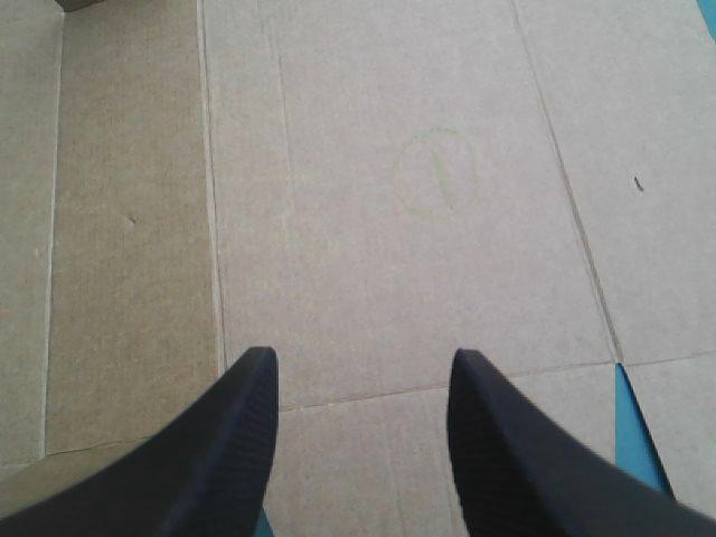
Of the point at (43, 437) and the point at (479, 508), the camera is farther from the point at (43, 437).
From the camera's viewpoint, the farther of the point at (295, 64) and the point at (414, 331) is the point at (295, 64).
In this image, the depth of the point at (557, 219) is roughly 0.282 meters.
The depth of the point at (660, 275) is 0.268 meters.
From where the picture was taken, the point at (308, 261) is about 0.287 meters away.
